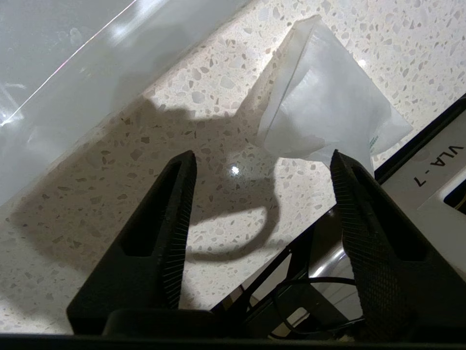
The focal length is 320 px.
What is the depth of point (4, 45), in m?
0.21
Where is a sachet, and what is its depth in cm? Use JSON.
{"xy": [330, 112], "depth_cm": 16.2}
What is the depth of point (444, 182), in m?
0.30
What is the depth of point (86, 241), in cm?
14.9
